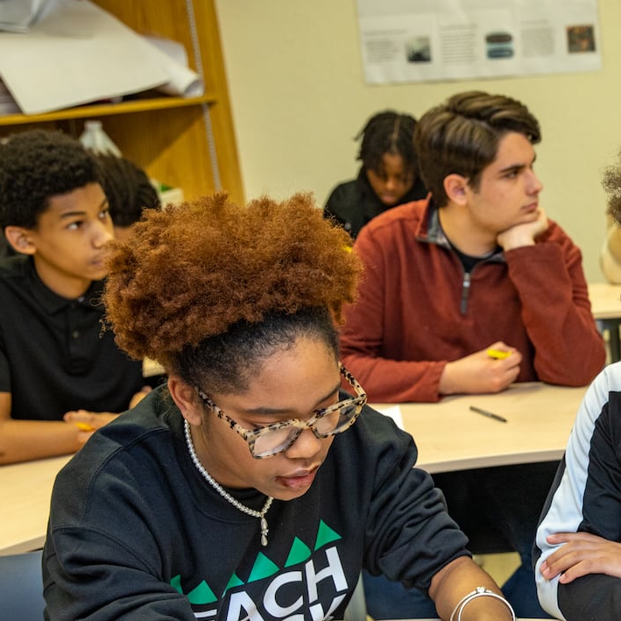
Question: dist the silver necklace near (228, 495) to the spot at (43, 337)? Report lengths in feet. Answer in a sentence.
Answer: Between the silver necklace near (228, 495) and the spot at (43, 337), the distance is 3 ft.

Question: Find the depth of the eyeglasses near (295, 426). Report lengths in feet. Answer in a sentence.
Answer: Along the camera's viewing axis, the eyeglasses near (295, 426) are 6 ft out.

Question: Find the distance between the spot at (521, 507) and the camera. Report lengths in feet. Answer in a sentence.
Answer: The spot at (521, 507) appears at a camera distance of 9 ft.

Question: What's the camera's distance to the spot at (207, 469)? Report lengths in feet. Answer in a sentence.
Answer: Relative to the camera, the spot at (207, 469) sits at a depth of 6 ft.

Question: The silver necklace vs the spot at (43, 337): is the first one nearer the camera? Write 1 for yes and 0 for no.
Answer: 1

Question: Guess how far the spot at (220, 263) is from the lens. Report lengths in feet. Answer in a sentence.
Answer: The distance from the camera to the spot at (220, 263) is 6 ft.

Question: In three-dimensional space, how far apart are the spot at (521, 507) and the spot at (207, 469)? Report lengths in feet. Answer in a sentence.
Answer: The spot at (207, 469) lies at a distance from the spot at (521, 507) of about 3 ft.

